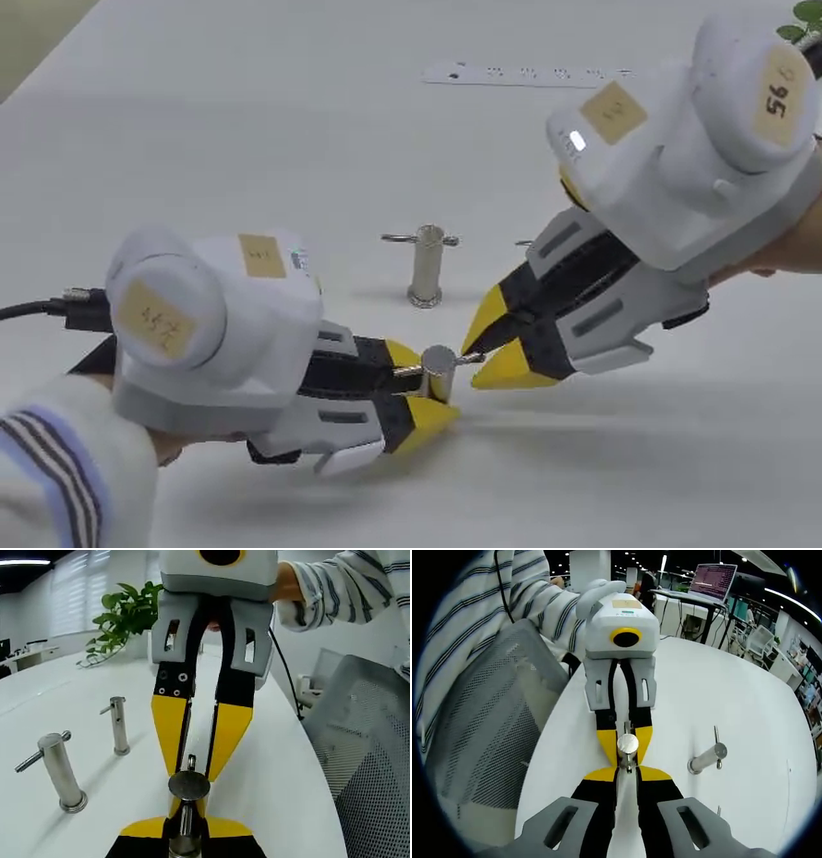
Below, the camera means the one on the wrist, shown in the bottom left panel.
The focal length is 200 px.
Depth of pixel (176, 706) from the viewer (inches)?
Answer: 4.5 in.
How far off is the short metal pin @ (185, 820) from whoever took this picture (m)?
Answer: 0.080 m.
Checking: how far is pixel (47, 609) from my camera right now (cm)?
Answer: 267.4 cm.
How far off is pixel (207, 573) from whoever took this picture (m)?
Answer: 0.106 m.
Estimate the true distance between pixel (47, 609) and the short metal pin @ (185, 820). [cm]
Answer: 454.1 cm.
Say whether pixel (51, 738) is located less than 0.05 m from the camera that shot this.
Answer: No.
